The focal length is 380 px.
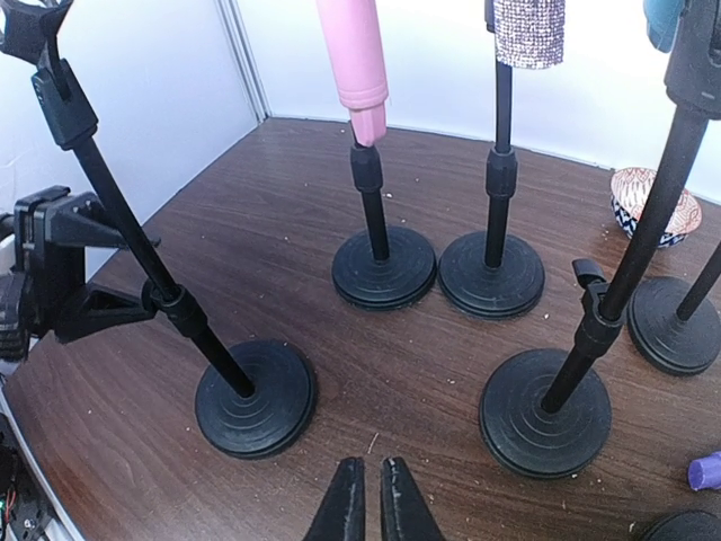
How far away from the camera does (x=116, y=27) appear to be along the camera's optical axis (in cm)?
43.3

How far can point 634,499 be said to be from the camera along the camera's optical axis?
8.04 inches

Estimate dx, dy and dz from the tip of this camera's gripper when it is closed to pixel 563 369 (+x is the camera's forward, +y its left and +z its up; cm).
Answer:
(12.1, -12.3, -0.9)

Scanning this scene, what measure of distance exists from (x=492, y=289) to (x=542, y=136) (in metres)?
0.33

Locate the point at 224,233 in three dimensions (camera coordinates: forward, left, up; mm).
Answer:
(489, 190, 45)

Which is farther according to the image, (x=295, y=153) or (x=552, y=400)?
(x=295, y=153)

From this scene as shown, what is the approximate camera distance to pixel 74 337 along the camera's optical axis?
0.686ft

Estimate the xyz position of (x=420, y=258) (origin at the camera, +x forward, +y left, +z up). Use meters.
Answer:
(0.381, -0.055, 0.009)

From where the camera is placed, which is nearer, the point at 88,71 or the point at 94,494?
the point at 94,494

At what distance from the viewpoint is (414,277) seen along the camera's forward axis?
36.7cm

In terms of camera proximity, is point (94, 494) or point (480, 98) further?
point (480, 98)

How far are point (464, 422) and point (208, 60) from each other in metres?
0.73

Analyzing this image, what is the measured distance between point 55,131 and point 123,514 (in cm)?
32.4

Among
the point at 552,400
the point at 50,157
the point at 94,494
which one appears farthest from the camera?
the point at 50,157

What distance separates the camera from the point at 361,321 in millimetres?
363

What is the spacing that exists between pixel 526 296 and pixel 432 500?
19.7 cm

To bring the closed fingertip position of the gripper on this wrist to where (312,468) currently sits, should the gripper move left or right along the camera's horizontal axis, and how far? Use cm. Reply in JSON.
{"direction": "left", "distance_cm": 4.4}

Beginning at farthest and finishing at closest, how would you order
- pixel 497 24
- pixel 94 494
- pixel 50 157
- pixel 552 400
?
pixel 50 157, pixel 94 494, pixel 552 400, pixel 497 24

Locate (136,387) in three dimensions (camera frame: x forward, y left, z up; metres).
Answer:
(0.344, 0.244, -0.127)

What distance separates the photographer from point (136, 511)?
0.25 m

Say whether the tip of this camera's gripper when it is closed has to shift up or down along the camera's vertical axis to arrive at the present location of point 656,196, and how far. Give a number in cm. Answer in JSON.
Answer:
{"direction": "up", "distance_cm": 8.0}

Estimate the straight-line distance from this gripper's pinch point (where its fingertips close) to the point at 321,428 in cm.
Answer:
22.2

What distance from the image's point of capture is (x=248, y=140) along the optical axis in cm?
67.5

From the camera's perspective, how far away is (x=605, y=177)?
0.46 meters

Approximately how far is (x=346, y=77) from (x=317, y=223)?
0.28 metres

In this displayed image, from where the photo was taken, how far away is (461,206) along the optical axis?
45.3 cm

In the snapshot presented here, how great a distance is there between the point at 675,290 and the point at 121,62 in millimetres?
808
